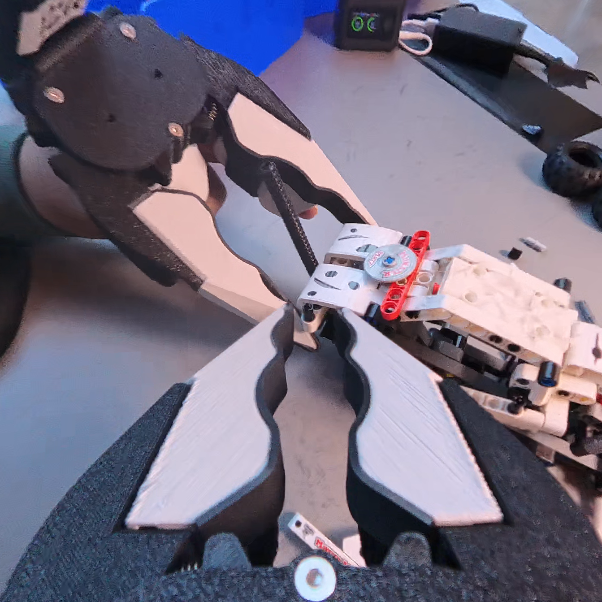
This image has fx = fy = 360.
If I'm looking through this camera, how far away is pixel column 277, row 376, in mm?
101
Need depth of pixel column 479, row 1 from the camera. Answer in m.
1.254
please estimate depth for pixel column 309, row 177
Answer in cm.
19.4
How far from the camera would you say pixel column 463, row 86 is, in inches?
17.3
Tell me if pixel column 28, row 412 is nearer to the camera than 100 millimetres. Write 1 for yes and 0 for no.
0
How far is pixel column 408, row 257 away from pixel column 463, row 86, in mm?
376
